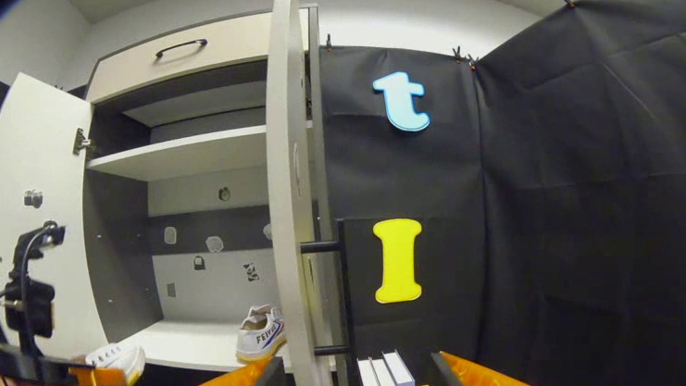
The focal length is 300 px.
**Going by depth from the camera, is pixel (265, 250) the nearer one relative to pixel (375, 207)?
Options: Yes | No**
Yes

**Going by depth from the camera, is pixel (113, 322) the nearer one relative to pixel (587, 186)?
Options: No | Yes**
Yes

**Going by depth from the camera, is pixel (461, 107) the nearer one relative to pixel (218, 122)?
Options: No | Yes**
No

